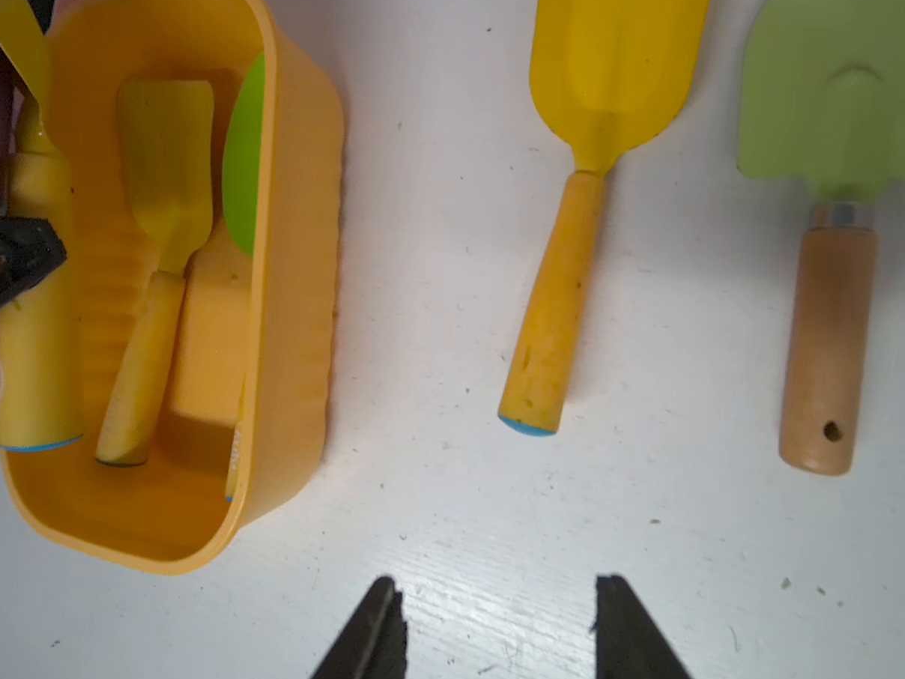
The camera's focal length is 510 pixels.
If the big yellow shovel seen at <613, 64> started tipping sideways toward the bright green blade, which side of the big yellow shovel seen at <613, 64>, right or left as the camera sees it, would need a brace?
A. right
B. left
B.
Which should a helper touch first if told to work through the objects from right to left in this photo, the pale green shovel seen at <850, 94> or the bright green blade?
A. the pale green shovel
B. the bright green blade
A.
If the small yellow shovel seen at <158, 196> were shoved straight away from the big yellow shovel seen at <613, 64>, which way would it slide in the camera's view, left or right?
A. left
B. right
A.
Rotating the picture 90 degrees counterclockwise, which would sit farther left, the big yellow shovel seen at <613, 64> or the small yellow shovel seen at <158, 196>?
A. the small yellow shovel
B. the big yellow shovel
B.
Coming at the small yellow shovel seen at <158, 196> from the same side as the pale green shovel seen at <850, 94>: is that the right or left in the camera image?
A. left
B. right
B.
